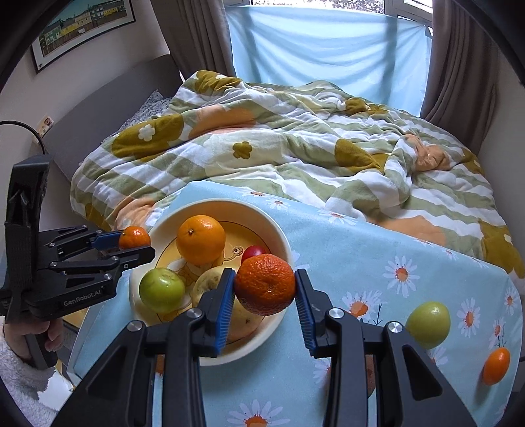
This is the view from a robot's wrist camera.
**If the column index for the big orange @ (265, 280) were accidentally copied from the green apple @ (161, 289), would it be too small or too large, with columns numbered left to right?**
too small

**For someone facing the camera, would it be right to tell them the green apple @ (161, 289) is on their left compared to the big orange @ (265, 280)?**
no

